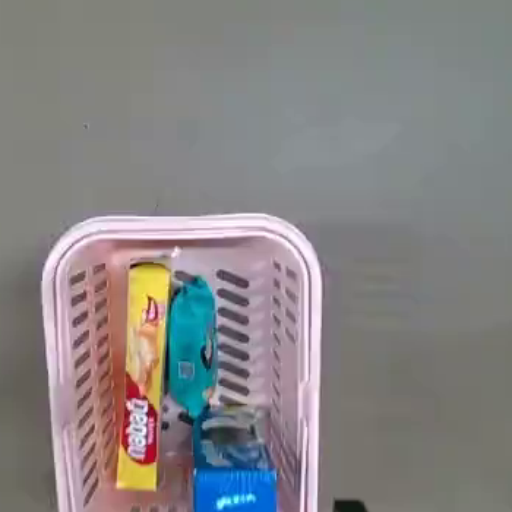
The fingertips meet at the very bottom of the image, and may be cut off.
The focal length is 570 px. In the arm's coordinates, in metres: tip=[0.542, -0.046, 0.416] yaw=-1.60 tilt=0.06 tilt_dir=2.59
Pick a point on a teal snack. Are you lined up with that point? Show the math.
Teal snack: at (192, 315)
Going straight down, the gripper lands at: (205, 300)
Error right in the image ~ -0.012 m
Error up in the image ~ -0.010 m
Image right, in the arm's axes = (cos(yaw), sin(yaw)) = (cos(-1.60), sin(-1.60)) = (-0.029, -1.000)
Image up, in the arm's axes = (-sin(yaw), cos(yaw)) = (1.000, -0.029)
Move = error right * image right + error up * image up = -0.012 * (-0.029, -1.000) + (-0.010) * (1.000, -0.029) = (-0.010, 0.012) m
New position = tip + move = (0.542, -0.046) + (-0.010, 0.012) = (0.532, -0.034) m
Length of the move = sqrt((-0.010)**2 + 0.012**2) = 0.016 m
Lined up (within 0.02 m)? 0.016 < 0.02, so yes
